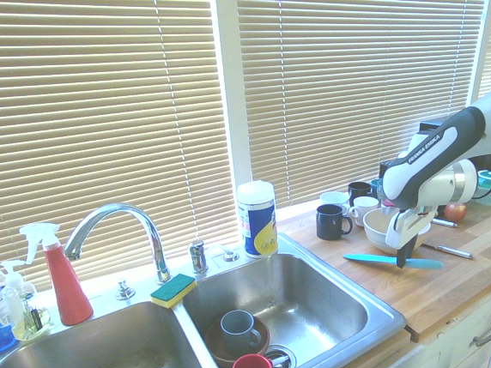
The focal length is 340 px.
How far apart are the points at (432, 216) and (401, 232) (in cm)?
17.5
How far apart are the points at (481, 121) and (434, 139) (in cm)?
7.8
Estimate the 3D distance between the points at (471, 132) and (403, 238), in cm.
33.5
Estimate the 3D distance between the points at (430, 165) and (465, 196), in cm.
14.8
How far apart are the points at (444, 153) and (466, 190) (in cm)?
15.7
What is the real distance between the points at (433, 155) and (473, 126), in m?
0.081
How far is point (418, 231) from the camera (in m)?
0.830
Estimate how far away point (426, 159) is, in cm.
57.4
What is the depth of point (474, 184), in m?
0.644
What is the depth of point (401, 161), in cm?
63.9
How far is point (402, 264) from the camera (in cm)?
87.2
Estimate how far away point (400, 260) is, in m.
0.869
